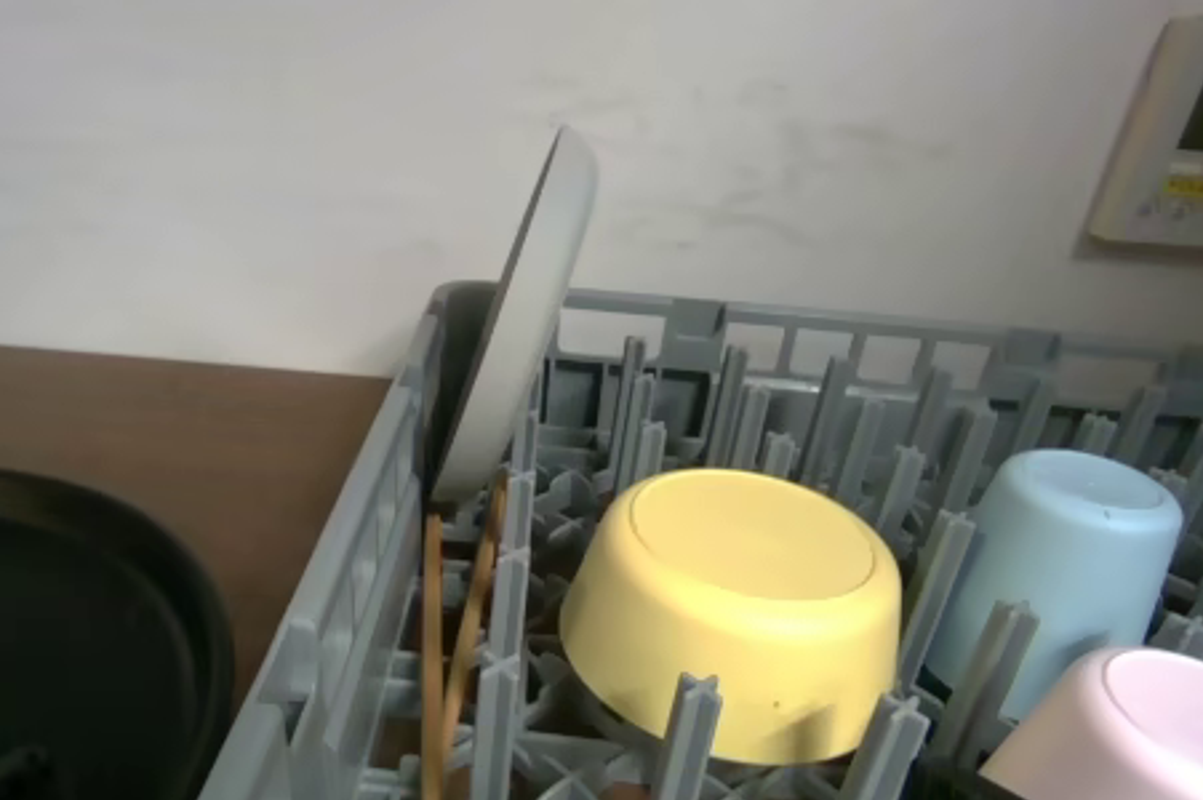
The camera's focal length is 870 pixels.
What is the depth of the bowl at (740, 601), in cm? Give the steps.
True span ≈ 10.3 cm
Opposite edges: (583, 559), (895, 671)
Apparent span = √((895 − 583)² + (671 − 559)²) = 331 px
Distance from the camera = focal length × true span / apparent span = 870 × 10.3 / 331 = 27.1 cm
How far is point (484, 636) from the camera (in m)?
0.356
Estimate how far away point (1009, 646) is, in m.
0.274
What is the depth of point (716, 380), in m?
0.520
